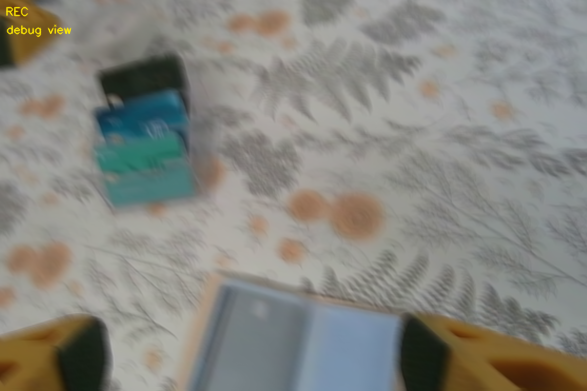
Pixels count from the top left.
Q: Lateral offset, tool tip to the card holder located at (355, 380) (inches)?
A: right: 2.6 inches
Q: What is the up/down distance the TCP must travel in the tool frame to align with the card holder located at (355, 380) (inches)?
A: down: 6.1 inches
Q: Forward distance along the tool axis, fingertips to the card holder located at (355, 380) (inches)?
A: approximately 4.4 inches
